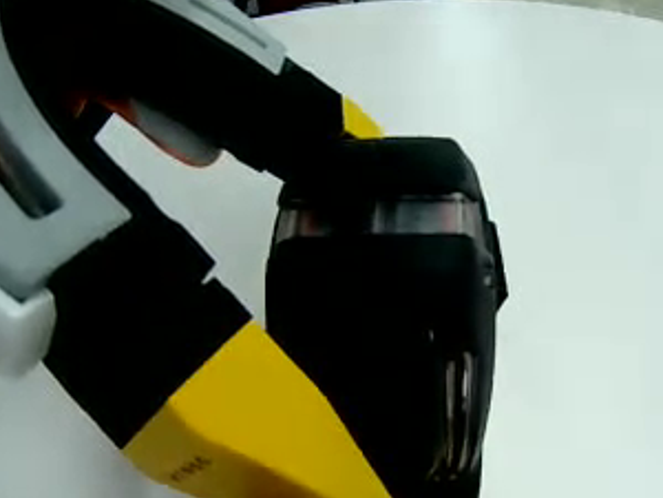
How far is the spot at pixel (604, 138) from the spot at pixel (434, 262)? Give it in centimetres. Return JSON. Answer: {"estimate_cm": 22}
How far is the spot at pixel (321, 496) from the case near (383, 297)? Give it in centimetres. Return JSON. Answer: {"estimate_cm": 3}
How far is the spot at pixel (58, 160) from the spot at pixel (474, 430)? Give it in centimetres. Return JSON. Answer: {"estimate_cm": 8}
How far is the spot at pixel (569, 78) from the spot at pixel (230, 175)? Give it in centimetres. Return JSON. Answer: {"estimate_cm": 24}
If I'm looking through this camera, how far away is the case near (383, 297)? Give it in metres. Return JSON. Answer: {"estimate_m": 0.08}
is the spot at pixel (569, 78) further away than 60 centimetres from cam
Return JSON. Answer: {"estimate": false}
